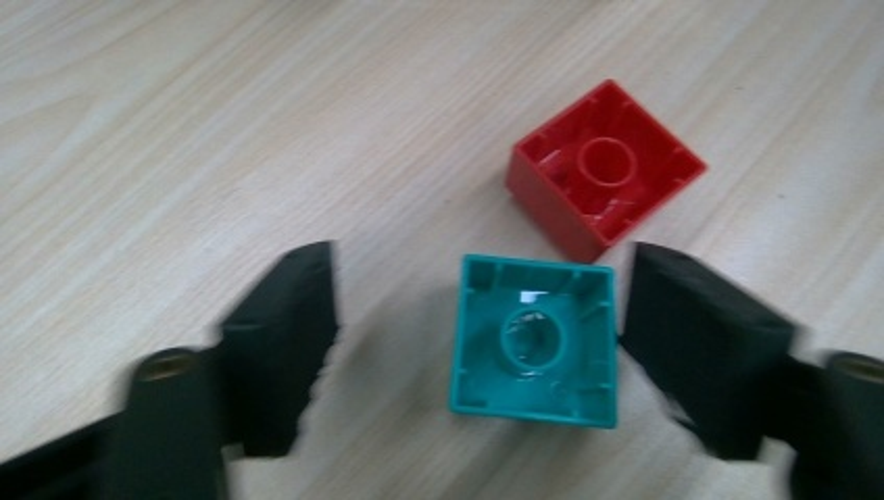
<question>Does a 0.7 in opening suffice to grasp the red block across its width?
[A] No
[B] Yes</question>
<answer>A</answer>
